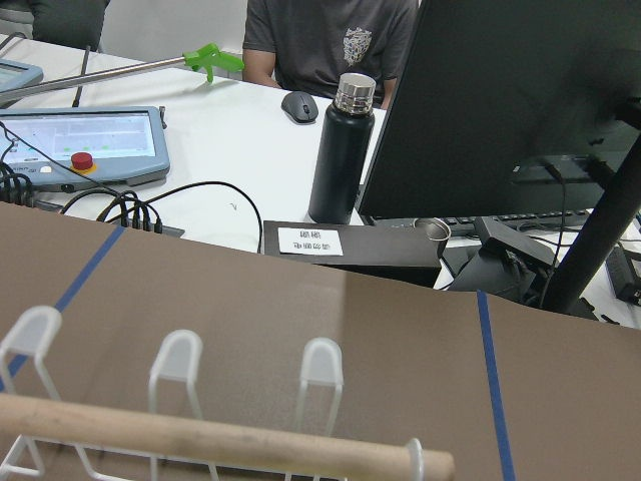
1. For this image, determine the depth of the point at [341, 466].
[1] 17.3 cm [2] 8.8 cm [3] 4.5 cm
1
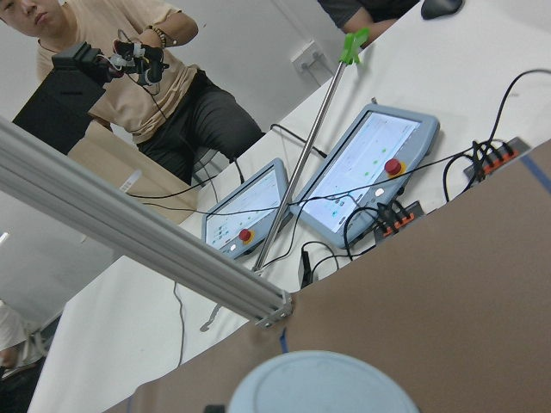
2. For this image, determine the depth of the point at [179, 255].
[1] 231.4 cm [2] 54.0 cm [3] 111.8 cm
2
